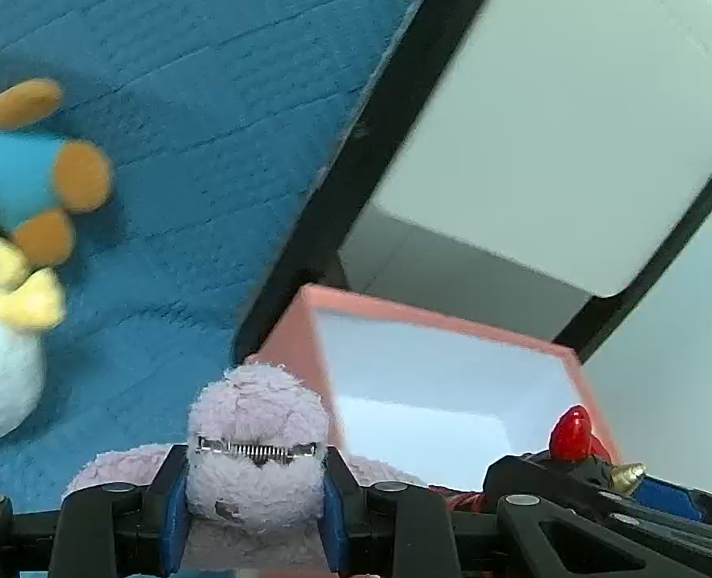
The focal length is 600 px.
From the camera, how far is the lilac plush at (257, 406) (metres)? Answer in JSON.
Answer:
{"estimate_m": 0.120}
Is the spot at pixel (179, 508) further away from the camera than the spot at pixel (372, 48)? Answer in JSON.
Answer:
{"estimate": false}
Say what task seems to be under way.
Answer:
Putting soft toys into a box
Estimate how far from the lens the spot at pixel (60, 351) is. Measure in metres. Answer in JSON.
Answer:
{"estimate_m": 0.410}
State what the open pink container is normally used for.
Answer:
Storing or holding things
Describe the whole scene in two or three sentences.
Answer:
A black gripper with blue pads holds a fluffy pale purple item near an open pink box with a white interior. A quilted blue cloth covers the surface on the left, where parts of soft toys in blue, orange, yellow and white can be seen. A black-edged frame and pale panels are at the upper right.
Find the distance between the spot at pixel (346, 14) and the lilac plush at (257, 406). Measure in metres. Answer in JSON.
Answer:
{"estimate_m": 0.306}
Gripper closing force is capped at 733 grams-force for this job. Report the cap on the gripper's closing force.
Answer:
733 grams-force
